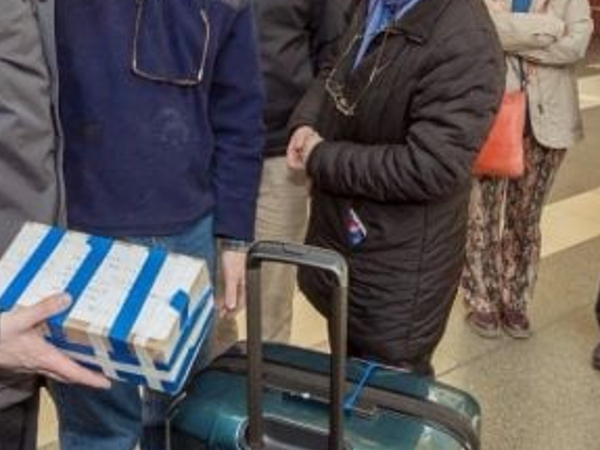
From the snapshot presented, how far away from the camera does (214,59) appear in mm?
1532

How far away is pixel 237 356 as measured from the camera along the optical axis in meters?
1.42

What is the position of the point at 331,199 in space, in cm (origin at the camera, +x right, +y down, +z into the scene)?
(6, -6, 181)

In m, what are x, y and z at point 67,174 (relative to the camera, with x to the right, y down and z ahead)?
(-0.41, -0.09, 1.44)

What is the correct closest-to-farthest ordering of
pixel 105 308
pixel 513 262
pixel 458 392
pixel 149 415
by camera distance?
pixel 105 308
pixel 458 392
pixel 149 415
pixel 513 262

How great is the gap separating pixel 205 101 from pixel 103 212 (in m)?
0.28

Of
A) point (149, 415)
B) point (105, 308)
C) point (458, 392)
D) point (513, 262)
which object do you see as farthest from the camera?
point (513, 262)

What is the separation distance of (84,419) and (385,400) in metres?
0.56

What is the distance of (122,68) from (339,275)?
57 cm

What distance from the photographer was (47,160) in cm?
109

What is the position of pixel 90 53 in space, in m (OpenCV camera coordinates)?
(-0.35, -0.29, 1.36)

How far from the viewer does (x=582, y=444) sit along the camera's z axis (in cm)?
243

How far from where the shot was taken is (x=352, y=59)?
184 cm

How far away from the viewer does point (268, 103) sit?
2096mm

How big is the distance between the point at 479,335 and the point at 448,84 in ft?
5.12

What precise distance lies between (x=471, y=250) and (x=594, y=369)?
1.77 ft

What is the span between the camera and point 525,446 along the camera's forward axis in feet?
7.91

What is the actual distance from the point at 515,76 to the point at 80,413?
1.94 meters

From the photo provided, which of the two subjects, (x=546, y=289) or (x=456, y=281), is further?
(x=546, y=289)

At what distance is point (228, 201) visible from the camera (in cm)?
165

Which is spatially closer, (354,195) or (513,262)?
(354,195)

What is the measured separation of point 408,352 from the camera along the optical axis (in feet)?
5.90

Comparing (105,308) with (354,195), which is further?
(354,195)
